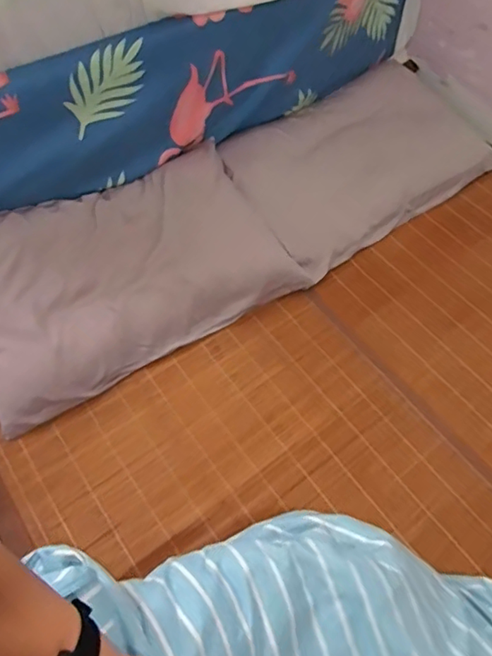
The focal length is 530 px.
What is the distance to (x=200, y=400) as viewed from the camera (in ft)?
3.428

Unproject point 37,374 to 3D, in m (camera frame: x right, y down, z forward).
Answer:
(-0.377, 0.081, 0.957)

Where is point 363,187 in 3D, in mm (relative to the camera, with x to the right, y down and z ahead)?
(285, -348, 1298)

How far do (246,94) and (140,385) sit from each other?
721 mm

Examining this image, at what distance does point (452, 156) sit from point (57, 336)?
1070mm

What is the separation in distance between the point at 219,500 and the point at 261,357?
29.9 centimetres

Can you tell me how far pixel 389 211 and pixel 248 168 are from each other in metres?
0.355

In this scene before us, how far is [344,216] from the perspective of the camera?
127.8 centimetres

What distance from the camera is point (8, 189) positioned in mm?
1010

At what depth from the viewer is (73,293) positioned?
1.029m

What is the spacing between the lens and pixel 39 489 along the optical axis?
93.9cm

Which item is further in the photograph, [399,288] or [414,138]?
[414,138]

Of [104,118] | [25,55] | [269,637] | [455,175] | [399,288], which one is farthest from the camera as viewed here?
[455,175]

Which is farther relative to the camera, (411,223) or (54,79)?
(411,223)

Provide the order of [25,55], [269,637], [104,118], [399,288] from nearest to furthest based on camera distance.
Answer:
[269,637], [25,55], [104,118], [399,288]

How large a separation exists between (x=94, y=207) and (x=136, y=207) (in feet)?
0.290

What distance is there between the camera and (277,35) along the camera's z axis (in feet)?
3.890

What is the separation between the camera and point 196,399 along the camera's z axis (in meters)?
1.044

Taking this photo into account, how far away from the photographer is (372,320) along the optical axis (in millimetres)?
1187

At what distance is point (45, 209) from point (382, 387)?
0.775 m

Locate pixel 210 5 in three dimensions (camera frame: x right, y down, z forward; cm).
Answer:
(-7.5, -67.2, 105.7)

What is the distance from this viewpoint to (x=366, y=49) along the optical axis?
140.9cm

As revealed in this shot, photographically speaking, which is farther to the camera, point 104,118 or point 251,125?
point 251,125
